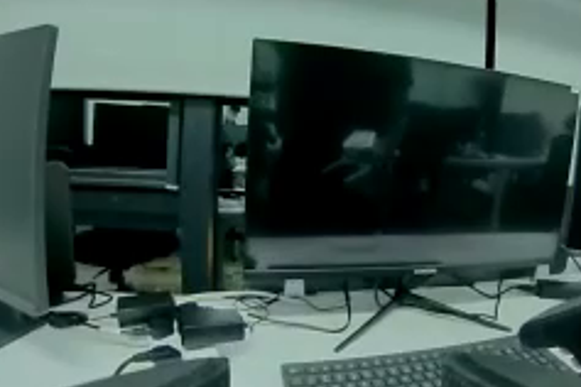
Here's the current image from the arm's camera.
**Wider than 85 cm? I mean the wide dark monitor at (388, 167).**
No

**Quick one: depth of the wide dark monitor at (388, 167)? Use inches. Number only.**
23.0

